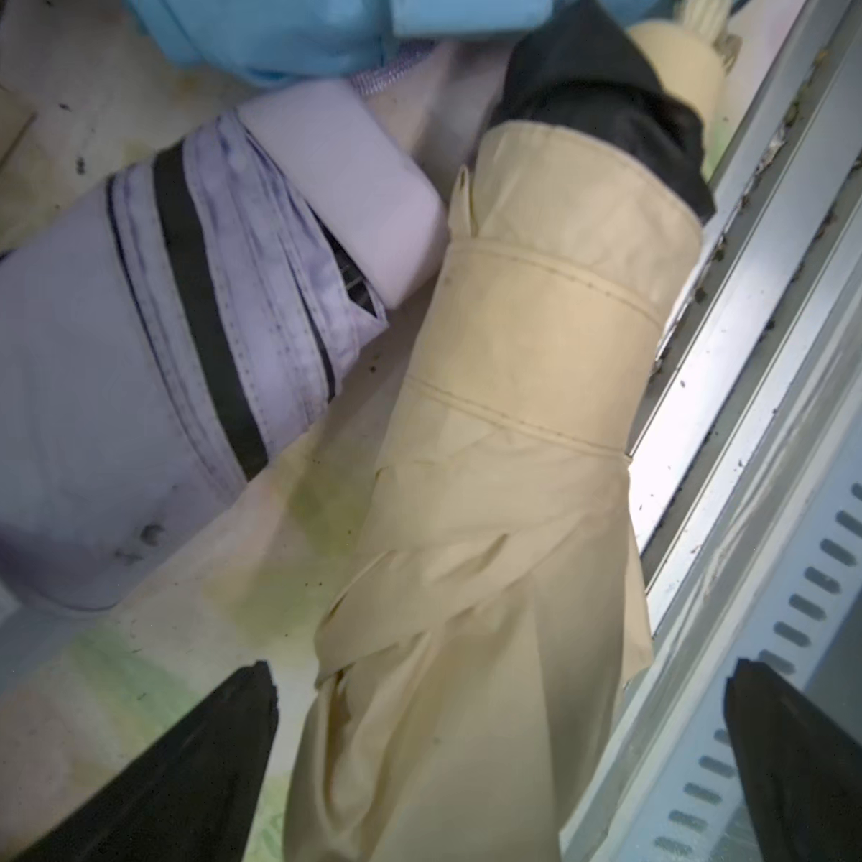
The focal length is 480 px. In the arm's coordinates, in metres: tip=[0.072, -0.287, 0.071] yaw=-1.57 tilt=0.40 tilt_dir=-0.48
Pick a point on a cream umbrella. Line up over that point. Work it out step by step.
Cream umbrella: at (516, 418)
Spot straight below the gripper: (502, 693)
Offset right in the image ≈ 0.003 m
Offset up in the image ≈ 0.051 m
Image right, in the arm's axes = (cos(yaw), sin(yaw)) = (cos(-1.57), sin(-1.57)) = (0.001, -1.000)
Image up, in the arm's axes = (-sin(yaw), cos(yaw)) = (1.000, 0.001)
Move = offset right · image right + offset up · image up = 0.003 · (0.001, -1.000) + 0.051 · (1.000, 0.001) = (0.051, -0.003) m
New position = tip + move = (0.072, -0.287) + (0.051, -0.003) = (0.123, -0.290) m
Distance to move = √(0.051² + (-0.003)²) = 0.051 m
Lined up already (within 0.02 m)? 0.051 ≥ 0.02, so no
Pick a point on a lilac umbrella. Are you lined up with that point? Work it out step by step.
Lilac umbrella: at (67, 418)
Spot straight below the gripper: (502, 693)
Offset right in the image ≈ -0.080 m
Offset up in the image ≈ 0.051 m
Image right, in the arm's axes = (cos(yaw), sin(yaw)) = (cos(-1.57), sin(-1.57)) = (0.001, -1.000)
Image up, in the arm's axes = (-sin(yaw), cos(yaw)) = (1.000, 0.001)
Move = offset right · image right + offset up · image up = -0.080 · (0.001, -1.000) + 0.051 · (1.000, 0.001) = (0.051, 0.080) m
New position = tip + move = (0.072, -0.287) + (0.051, 0.080) = (0.123, -0.207) m
Distance to move = √(0.051² + 0.080²) = 0.095 m
Lined up (within 0.02 m)? 0.095 ≥ 0.02, so no
